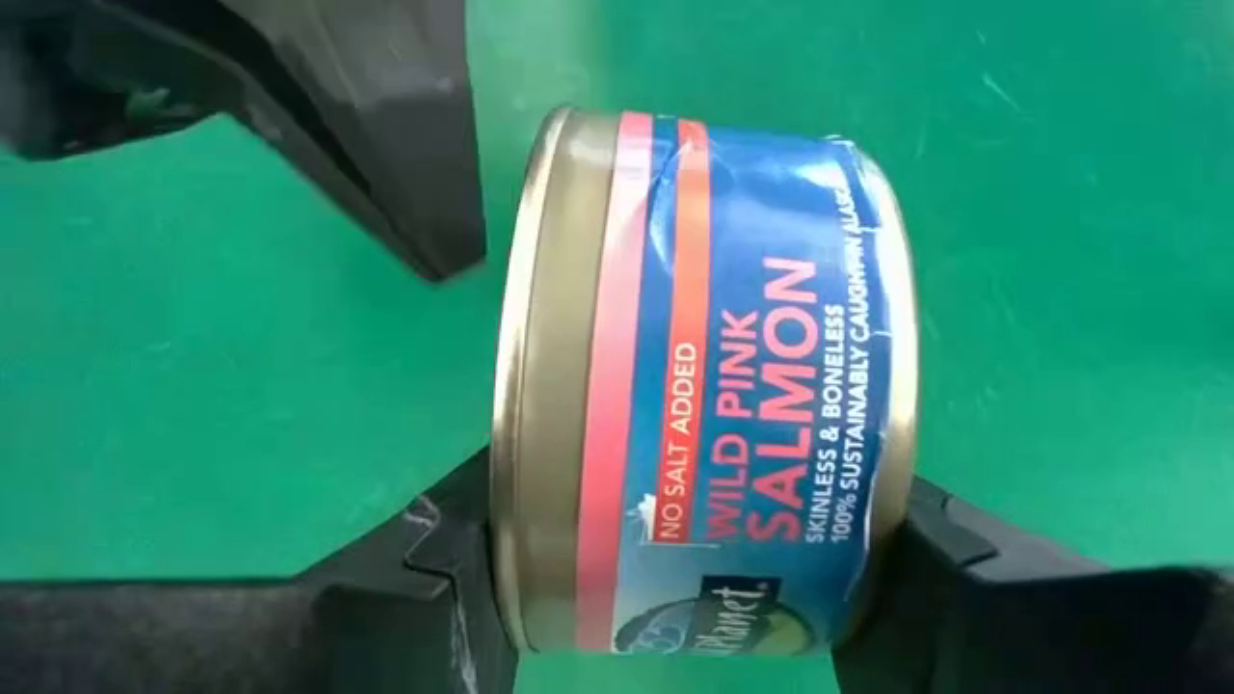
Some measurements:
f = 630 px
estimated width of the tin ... 47 millimetres
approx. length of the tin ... 70 millimetres
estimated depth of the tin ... 69 millimetres
